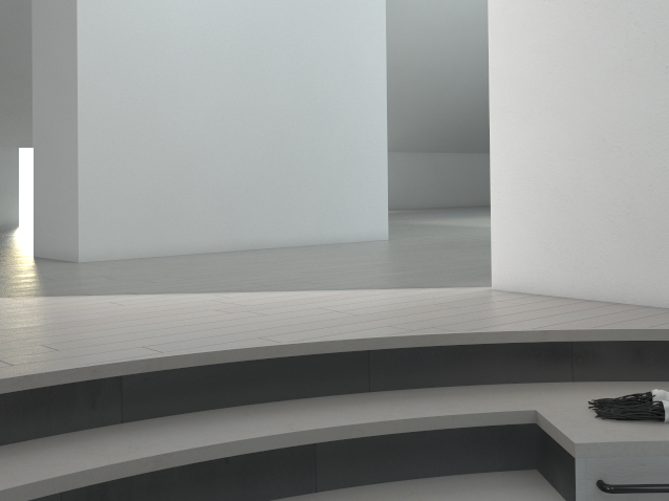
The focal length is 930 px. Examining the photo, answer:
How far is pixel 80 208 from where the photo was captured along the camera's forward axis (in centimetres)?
592

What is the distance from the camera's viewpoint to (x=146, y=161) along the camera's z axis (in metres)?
6.18

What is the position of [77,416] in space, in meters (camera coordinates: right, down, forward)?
(-0.70, 0.45, 2.64)

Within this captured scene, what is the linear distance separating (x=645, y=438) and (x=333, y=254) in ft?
13.0

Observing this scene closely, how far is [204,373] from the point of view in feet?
9.27

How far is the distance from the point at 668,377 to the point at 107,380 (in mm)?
1783

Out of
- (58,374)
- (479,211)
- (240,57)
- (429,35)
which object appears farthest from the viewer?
(479,211)

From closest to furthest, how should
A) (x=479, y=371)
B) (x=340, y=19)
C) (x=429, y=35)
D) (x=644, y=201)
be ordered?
(x=479, y=371) < (x=644, y=201) < (x=340, y=19) < (x=429, y=35)

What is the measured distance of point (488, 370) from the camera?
3.08 m

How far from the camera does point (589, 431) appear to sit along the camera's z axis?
8.24 ft

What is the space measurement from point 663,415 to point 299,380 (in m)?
1.08

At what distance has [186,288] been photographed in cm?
443

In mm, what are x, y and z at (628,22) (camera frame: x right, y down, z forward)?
(1162, -898, 3561)

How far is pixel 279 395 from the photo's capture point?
2.93m

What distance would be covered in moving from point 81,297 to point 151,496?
1949mm

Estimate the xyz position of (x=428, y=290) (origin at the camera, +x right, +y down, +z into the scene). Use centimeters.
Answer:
(42, 18, 420)

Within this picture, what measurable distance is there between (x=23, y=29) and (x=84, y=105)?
3.88 metres

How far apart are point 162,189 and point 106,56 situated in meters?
0.95

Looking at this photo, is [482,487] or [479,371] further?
[479,371]

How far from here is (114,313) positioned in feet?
12.0

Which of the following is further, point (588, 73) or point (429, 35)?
point (429, 35)

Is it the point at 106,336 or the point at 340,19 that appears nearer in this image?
the point at 106,336

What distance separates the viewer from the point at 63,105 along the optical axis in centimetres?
601
